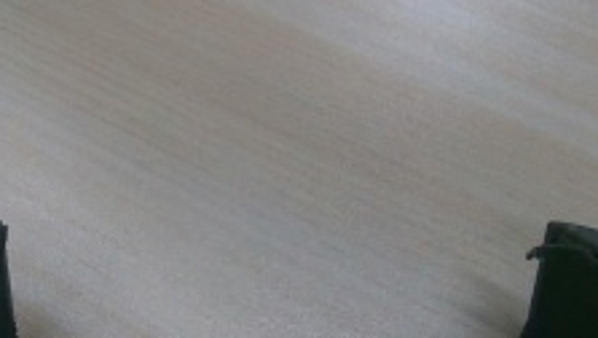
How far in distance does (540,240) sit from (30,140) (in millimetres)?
103

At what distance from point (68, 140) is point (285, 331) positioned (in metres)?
0.059

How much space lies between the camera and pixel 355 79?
134 millimetres

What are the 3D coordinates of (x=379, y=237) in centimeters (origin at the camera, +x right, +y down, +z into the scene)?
(1.5, 1.3, 11.4)

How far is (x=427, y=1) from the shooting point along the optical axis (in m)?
0.149

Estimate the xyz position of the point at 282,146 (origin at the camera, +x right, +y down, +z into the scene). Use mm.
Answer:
(-4, -5, 122)

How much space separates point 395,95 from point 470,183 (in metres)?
0.025

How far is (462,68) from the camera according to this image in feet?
0.455

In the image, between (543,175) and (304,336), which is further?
(543,175)

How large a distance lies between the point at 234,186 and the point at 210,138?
0.041 ft

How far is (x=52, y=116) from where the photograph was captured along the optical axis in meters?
0.119

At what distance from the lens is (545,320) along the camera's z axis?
0.087 meters

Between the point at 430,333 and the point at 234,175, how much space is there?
47mm

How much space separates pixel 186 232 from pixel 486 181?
61 millimetres

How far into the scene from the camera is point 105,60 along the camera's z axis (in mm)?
129

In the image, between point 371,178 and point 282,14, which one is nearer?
point 371,178

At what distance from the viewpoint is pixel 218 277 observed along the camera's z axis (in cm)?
10.5

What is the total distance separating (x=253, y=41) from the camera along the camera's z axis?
0.447 feet

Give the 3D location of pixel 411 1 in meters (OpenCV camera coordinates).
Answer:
(0.026, -0.040, 0.148)

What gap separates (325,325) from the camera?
0.104 m
